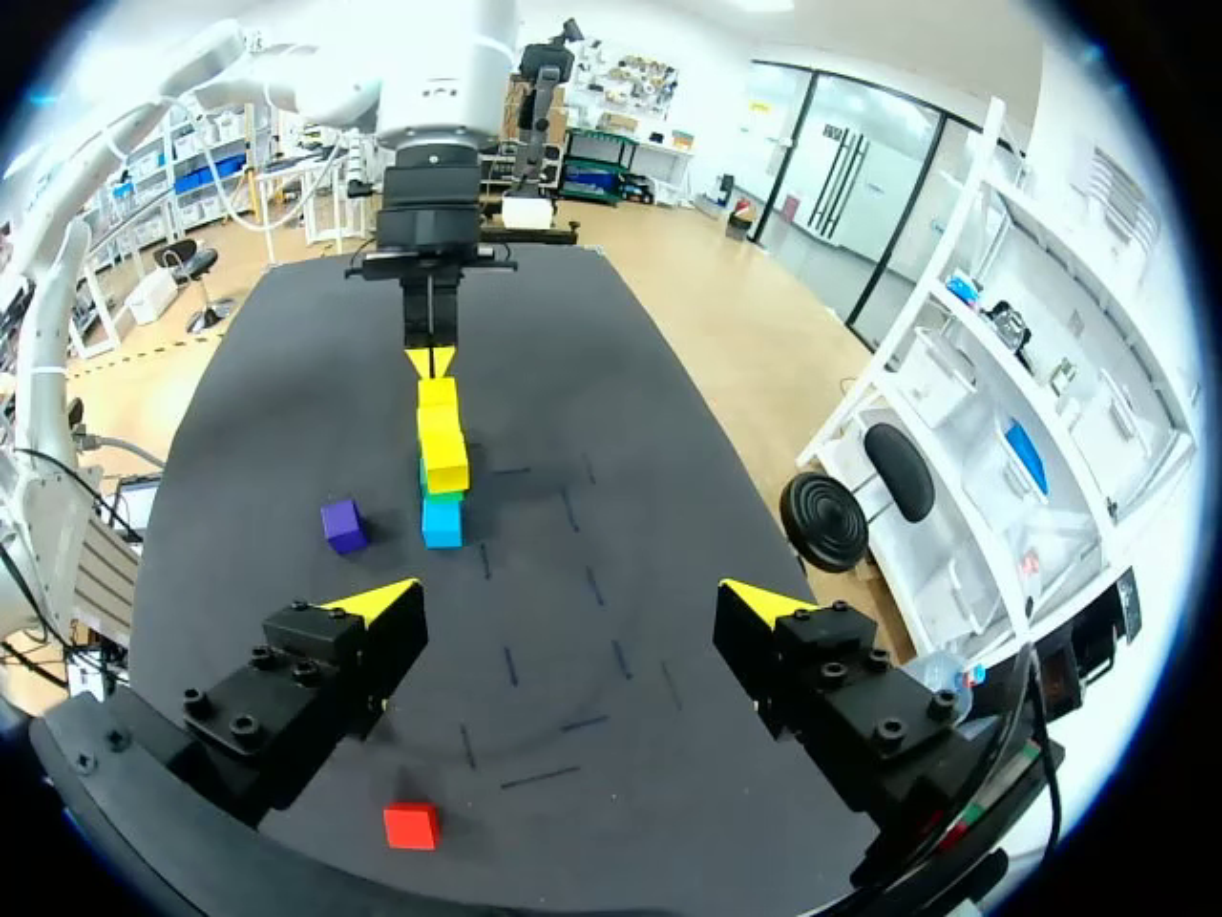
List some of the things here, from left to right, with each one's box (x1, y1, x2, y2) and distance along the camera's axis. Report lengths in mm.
- purple cube: [321, 499, 369, 554], 271 mm
- yellow block: [405, 346, 456, 378], 311 mm
- yellow block: [418, 376, 458, 409], 306 mm
- yellow block: [418, 405, 460, 439], 286 mm
- yellow block: [420, 430, 470, 495], 268 mm
- blue cube: [422, 497, 462, 548], 299 mm
- black office chair: [781, 424, 936, 573], 953 mm

